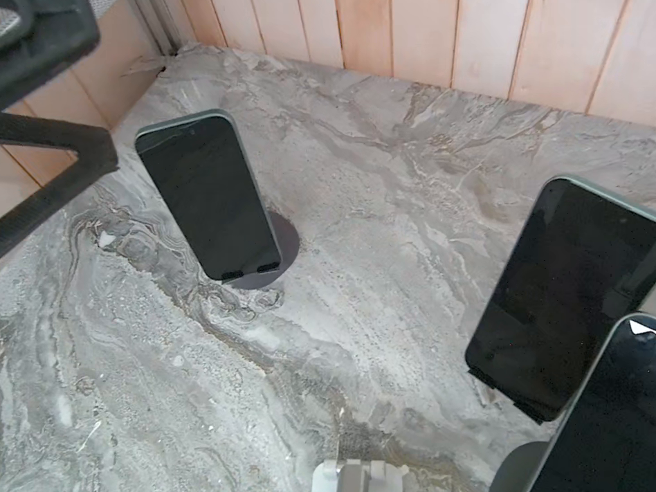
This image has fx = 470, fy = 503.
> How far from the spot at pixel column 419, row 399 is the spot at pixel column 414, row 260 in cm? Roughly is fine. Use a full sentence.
The Euclidean distance from the spot at pixel column 414, row 260 to the spot at pixel column 419, row 399 measures 12 centimetres.
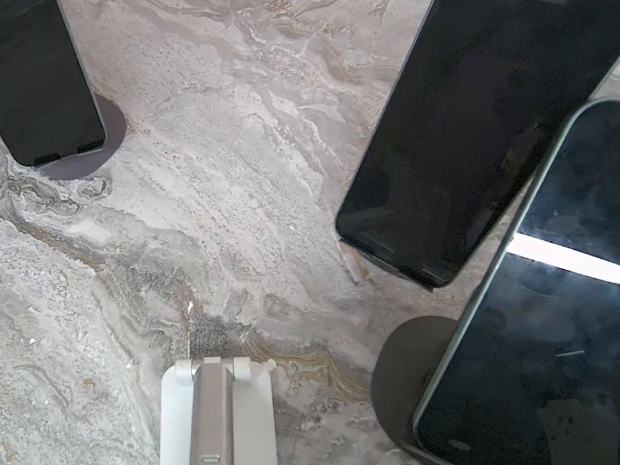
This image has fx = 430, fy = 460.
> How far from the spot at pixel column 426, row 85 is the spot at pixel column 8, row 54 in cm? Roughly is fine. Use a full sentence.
The Euclidean distance from the spot at pixel column 8, row 54 to the spot at pixel column 426, row 85 measures 23 centimetres.
